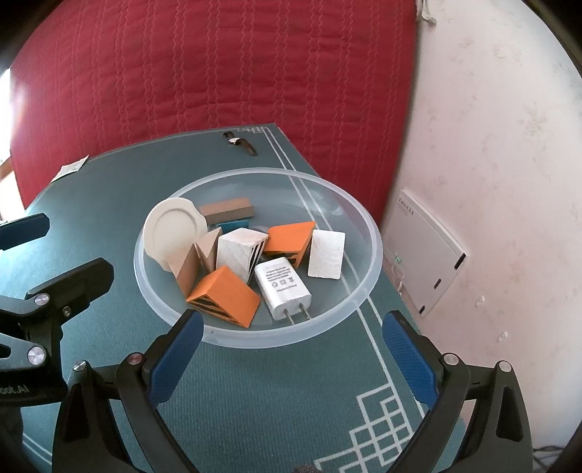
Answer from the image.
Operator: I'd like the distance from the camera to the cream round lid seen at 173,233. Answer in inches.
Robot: 6.9
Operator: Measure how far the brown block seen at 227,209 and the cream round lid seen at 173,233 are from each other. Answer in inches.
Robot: 3.0
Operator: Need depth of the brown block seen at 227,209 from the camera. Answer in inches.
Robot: 9.3
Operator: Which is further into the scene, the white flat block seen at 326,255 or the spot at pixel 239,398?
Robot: white flat block seen at 326,255
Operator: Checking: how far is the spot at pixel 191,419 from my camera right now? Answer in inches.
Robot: 4.0
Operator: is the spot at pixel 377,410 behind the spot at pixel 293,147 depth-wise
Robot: No
